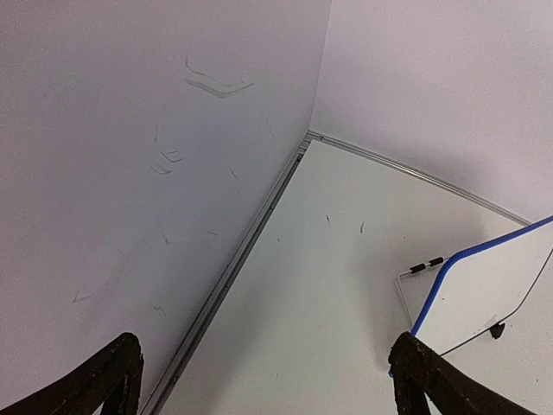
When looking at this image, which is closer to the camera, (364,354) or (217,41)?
(217,41)

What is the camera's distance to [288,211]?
1.677ft

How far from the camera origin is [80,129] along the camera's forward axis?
0.12 m

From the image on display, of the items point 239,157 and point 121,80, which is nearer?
point 121,80

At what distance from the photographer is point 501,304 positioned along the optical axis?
0.32m

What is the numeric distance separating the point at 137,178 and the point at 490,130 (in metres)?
0.64

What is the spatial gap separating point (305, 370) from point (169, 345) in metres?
0.18

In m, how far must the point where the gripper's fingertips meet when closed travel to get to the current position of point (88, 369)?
0.06

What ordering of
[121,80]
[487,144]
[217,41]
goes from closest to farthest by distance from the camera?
1. [121,80]
2. [217,41]
3. [487,144]

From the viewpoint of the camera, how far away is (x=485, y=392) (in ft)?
0.16

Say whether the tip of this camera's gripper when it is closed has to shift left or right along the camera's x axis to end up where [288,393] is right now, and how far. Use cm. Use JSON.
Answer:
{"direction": "right", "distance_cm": 2.4}

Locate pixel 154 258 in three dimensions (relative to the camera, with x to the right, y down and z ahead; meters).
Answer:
(-0.099, 0.048, 0.238)

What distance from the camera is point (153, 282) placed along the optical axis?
0.25 m

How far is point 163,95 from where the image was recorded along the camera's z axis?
17.6 centimetres

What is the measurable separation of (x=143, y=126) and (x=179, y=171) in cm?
6.4

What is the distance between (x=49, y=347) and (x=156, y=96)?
0.18m

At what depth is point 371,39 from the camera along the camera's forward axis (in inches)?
18.74

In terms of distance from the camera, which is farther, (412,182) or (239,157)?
(412,182)

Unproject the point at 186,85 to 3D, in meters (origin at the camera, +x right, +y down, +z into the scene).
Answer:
(-0.059, -0.084, 0.194)

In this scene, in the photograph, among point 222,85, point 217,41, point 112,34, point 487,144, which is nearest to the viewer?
point 112,34

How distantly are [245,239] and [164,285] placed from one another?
21.6cm

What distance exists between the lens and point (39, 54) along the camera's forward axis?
0.09 m

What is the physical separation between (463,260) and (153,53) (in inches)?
11.38

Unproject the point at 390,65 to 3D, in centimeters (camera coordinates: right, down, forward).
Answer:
(23.5, -26.5, 49.6)

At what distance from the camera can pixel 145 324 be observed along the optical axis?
0.26 m

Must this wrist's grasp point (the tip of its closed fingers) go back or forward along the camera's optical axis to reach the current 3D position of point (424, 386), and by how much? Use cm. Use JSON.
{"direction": "back", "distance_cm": 2.6}

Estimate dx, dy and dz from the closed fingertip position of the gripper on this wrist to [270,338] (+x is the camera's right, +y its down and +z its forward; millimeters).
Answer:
(2, 133, 277)
